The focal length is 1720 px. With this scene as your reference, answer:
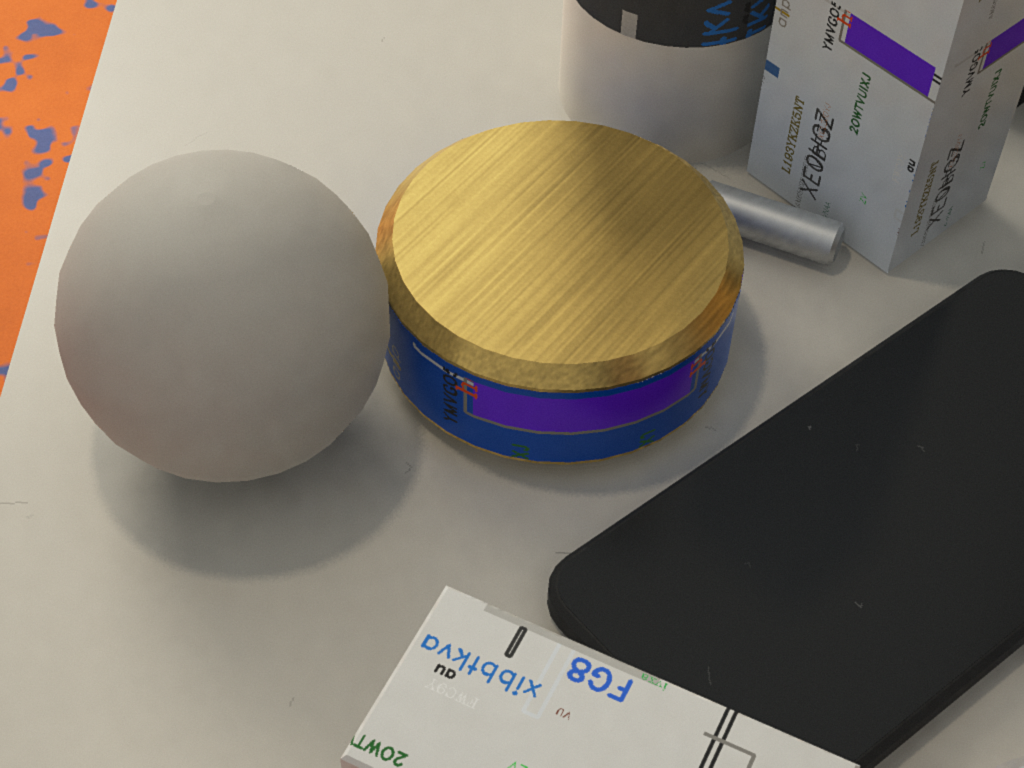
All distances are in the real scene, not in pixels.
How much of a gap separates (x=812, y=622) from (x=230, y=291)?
0.455ft

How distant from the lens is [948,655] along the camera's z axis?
35.7 cm

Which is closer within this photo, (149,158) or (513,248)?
(513,248)

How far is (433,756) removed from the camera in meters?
0.289

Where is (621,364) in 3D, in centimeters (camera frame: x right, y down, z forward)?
(2.4, -0.4, 37.1)

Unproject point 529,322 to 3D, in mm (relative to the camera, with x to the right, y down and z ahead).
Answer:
(4, -13, 377)

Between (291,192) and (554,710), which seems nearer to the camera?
(554,710)

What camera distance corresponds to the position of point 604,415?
378 millimetres

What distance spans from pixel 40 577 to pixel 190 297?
79 mm

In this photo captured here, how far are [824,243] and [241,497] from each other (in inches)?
6.19

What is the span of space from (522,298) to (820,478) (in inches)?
3.07

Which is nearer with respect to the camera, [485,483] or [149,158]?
[485,483]

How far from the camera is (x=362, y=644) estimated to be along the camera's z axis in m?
0.365

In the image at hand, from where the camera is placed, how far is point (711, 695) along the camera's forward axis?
1.148 feet

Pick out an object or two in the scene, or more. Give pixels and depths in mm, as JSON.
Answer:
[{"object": "can", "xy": [559, 290], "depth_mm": 383}]

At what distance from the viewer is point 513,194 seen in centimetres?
40.1

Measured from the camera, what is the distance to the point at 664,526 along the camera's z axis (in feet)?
1.233

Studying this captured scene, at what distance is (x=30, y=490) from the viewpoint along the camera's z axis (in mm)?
388
